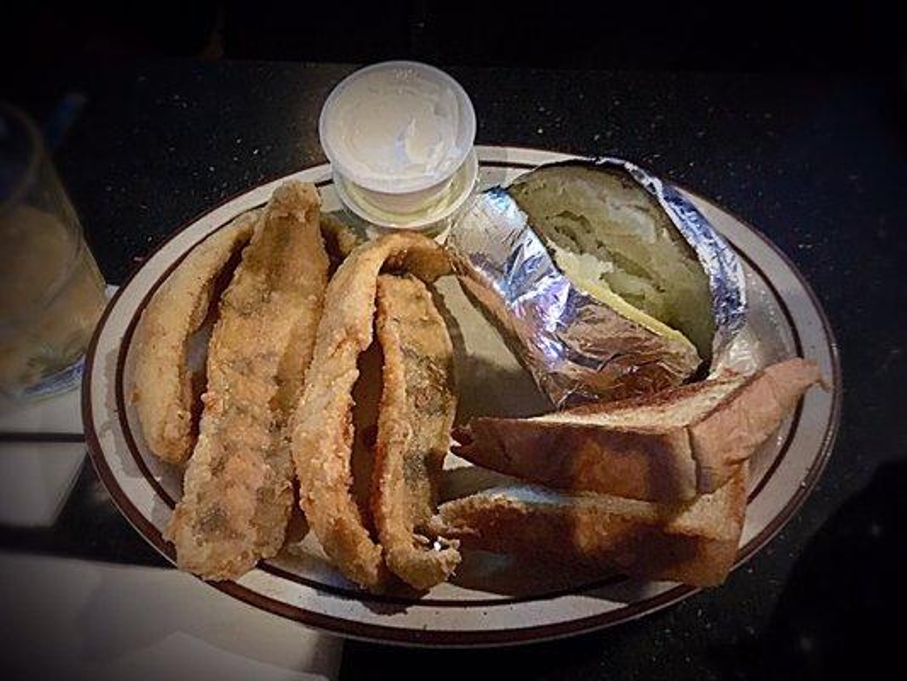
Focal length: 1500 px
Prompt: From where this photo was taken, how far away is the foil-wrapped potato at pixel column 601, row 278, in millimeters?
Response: 607 mm from the camera.

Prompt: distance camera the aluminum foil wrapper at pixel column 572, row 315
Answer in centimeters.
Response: Somewhere near 58.1 cm.

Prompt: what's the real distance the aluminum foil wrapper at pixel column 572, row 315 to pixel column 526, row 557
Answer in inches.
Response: approx 3.8 in

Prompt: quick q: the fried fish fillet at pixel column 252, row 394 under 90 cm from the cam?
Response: Yes

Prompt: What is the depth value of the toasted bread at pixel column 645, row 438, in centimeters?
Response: It's roughly 54.4 cm from the lens.

